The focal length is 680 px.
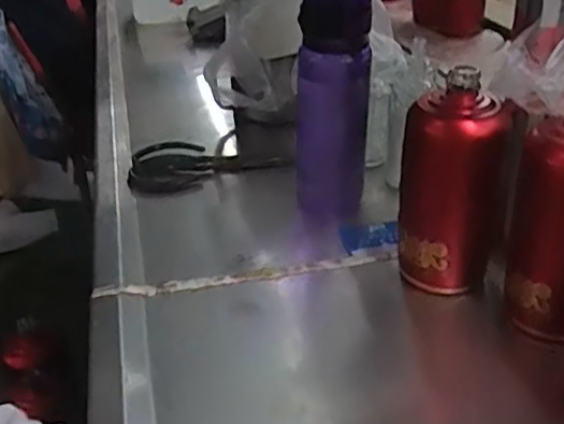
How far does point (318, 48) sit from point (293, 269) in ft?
0.692

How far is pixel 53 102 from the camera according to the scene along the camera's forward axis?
4.415 ft

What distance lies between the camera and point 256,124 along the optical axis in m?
0.945

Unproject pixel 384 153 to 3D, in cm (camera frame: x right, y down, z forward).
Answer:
(12.2, -7.0, 81.4)

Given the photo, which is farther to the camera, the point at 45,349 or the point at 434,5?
the point at 434,5

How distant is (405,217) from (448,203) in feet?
0.148

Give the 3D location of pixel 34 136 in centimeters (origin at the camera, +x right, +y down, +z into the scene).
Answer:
(-49.7, -15.2, 138.1)

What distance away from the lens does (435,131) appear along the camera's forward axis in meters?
0.536

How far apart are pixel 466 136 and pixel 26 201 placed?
5.611ft

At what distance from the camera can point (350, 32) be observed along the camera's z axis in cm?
64.0

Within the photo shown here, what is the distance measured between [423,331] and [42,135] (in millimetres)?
999

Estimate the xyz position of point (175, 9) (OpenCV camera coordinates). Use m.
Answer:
(-0.222, -0.422, 1.426)

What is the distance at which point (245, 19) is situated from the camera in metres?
0.796

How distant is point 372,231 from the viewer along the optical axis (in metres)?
0.683

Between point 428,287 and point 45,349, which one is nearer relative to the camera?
point 428,287

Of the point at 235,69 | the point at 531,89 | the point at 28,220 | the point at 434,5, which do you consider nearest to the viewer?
the point at 531,89

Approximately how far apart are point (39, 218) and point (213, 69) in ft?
4.441

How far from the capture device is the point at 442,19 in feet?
4.150

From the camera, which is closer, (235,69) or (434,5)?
(235,69)

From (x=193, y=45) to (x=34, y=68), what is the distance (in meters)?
0.303

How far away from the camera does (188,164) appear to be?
2.710 ft

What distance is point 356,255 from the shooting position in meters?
0.638

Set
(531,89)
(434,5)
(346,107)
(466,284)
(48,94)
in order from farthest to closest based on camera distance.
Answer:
(48,94) > (434,5) > (346,107) > (466,284) > (531,89)
